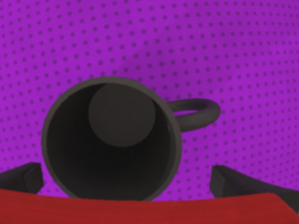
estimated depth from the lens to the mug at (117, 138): 20.0 centimetres.
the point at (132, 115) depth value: 19.8 centimetres.
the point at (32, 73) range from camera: 18.8 centimetres.
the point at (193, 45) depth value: 19.6 centimetres.
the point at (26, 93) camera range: 19.1 centimetres.
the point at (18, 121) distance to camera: 19.4 centimetres.
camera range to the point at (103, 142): 19.6 centimetres.
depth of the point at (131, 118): 19.8 centimetres.
